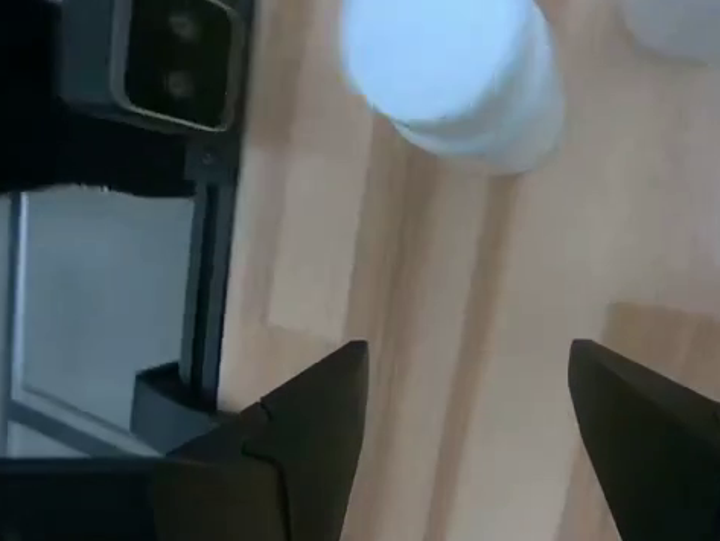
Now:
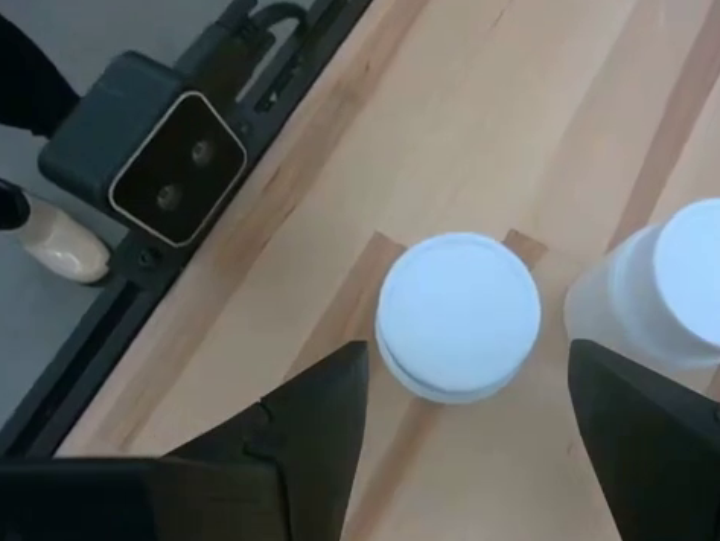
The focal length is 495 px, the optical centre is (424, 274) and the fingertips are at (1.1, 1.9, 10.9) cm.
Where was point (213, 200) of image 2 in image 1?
[224, 73]
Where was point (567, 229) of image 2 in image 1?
out of view
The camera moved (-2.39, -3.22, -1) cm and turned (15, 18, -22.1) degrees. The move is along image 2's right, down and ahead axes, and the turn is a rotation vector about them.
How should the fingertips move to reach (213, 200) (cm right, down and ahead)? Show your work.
In image 1: (224, 73)
Lens distortion: small
With the camera's turn undone = (224, 73) rotated by (-15, -18, 22.1) degrees = (125, 97)
Shift in y = 97 − 200 = -103 px
Pixels from centre = 97 − 274 = -177 px
Depth = (focal length × move down − pixels from centre × move ahead) ÷ shift = (495 × (-3.22) − (-177) × (-1)) ÷ (-103) = (-1593.9 − 177) ÷ (-103) = -1770.9 ÷ (-103) = 17.2 cm
Right of the camera = (x − centre x) × depth ÷ focal length = (213 − 424) × 17.2 ÷ 495 = -7.3 cm
Down from the camera = (y − centre y) × depth ÷ focal length = (200 − 274) × 17.2 ÷ 495 = -2.6 cm
From the fingertips = (right, down, depth) − fingertips = (-7.3, -2.6, 17.2) − (1.1, 1.9, 10.9) = (-8.4, -4.5, 6.3) cm
Between the fingers? no
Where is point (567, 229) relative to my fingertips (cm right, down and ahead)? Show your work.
In image 1: out of view, so can't triangulate
Estimated depth ≈ 18.6 cm
Right of the camera = (x − centre x) × depth ÷ focal length = (567 − 424) × 18.6 ÷ 495 = 5.4 cm
Down from the camera = (y − centre y) × depth ÷ focal length = (229 − 274) × 18.6 ÷ 495 = -1.7 cm
From the fingertips = (right, down, depth) − fingertips = (5.4, -1.7, 18.6) − (1.1, 1.9, 10.9) = (4.3, -3.6, 7.7) cm
Between the fingers? no
